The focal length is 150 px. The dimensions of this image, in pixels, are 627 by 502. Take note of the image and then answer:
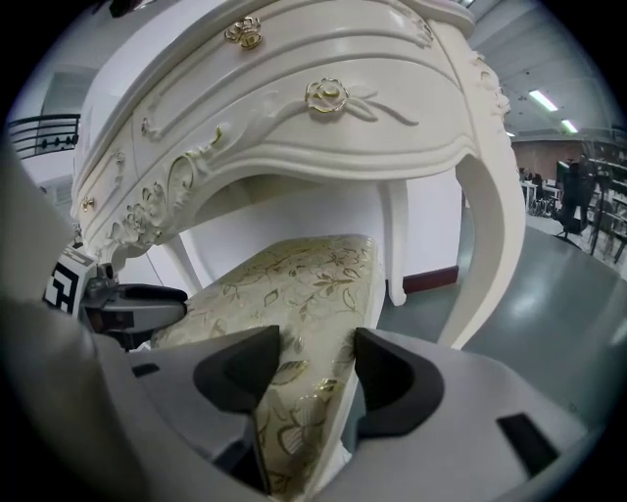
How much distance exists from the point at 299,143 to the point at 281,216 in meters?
0.484

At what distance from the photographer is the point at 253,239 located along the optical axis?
61.0 centimetres

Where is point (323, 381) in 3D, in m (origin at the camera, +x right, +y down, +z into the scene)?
(0.005, 0.075, 0.072)

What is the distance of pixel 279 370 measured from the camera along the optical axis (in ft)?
0.269

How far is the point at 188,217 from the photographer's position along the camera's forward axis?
0.138 m

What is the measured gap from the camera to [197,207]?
0.443 ft

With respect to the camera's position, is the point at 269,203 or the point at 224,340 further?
the point at 269,203

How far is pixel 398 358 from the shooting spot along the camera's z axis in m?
0.050

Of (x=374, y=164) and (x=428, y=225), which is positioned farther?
(x=428, y=225)

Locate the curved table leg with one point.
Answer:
[489,225]

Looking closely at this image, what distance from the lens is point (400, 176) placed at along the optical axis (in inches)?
3.38

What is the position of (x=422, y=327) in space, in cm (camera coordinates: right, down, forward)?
(40.2, 27.3, 45.4)

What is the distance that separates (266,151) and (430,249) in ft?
2.239

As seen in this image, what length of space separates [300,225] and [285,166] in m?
0.471

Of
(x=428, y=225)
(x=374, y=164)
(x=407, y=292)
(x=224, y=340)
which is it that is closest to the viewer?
(x=224, y=340)

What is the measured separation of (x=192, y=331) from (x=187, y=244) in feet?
2.662

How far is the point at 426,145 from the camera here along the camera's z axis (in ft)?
0.248

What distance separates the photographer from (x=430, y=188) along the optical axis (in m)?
0.420
